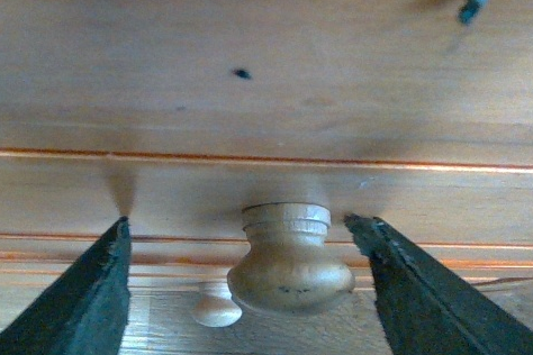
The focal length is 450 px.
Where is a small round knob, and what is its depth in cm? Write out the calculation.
Pixel: (288, 276)
Edges: (290, 203), (290, 313)
Size in the image = 313 - 203 = 110 px
Actual size: about 2.1 cm
Distance = focal length * actual size / size in the image = 450 * 2.1 / 110 = 8.6 cm
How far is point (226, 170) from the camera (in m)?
0.075
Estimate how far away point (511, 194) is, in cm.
8.5
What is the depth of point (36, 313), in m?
0.069
